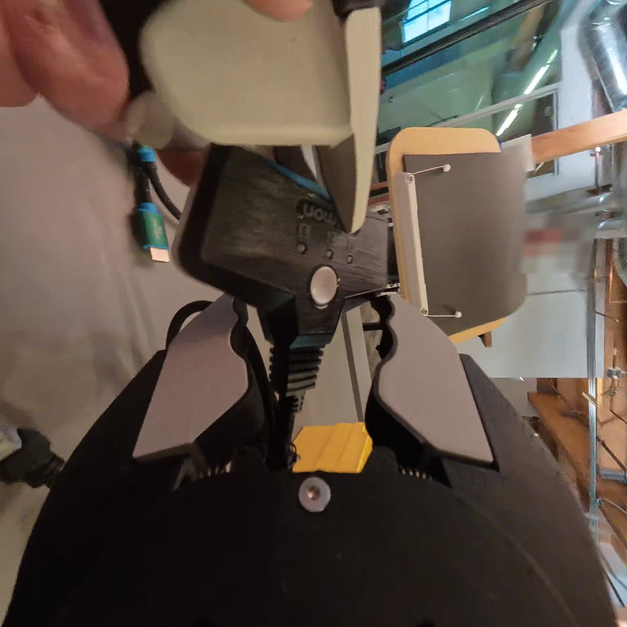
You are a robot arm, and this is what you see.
Determine whether the black panel at x=468, y=237 is positioned at a distance of less than 0.24 m from the camera. Answer: nope
Of the switch at x=271, y=244 and the surface at x=468, y=109, which lies nearer to the camera? Answer: the switch at x=271, y=244
Can you tell how far the surface at x=584, y=148 is from the camera? Answer: ~2.031 m
So how far away from us is the surface at x=560, y=362 in this picture? Answer: ~4.008 m
Give an estimate of the distance between the surface at x=468, y=109 and the surface at x=59, y=213. Answer: ~6.685 m
Distance, the black panel at x=468, y=237 to the surface at x=360, y=484? Answer: ~0.487 m
Would the surface at x=446, y=541 be farther from the viewpoint than the surface at x=604, y=427? Answer: nope
